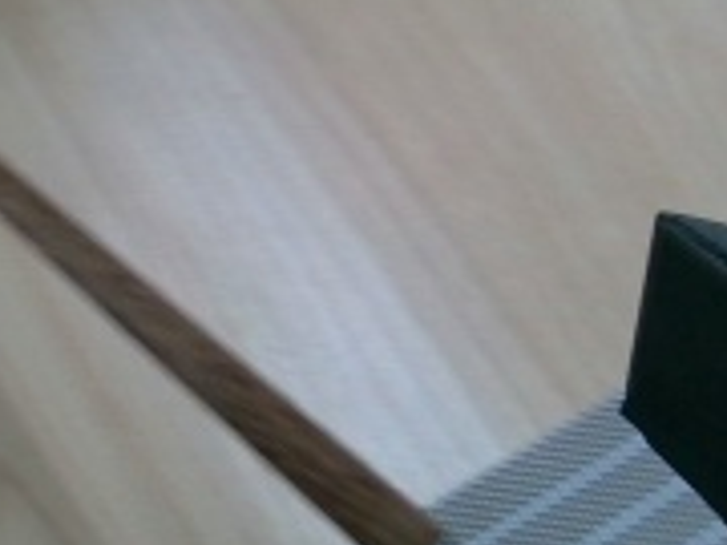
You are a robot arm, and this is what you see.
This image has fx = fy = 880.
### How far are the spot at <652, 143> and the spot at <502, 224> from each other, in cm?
Around 5.4 cm.

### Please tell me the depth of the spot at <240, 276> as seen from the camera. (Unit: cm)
Somewhere near 23.2 cm.

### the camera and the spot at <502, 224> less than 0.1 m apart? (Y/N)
N

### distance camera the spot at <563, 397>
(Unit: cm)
The camera is 23.6 cm from the spot at <563, 397>.

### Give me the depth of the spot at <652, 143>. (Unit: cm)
26.8 cm.

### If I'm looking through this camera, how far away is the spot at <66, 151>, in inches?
About 9.3 in.

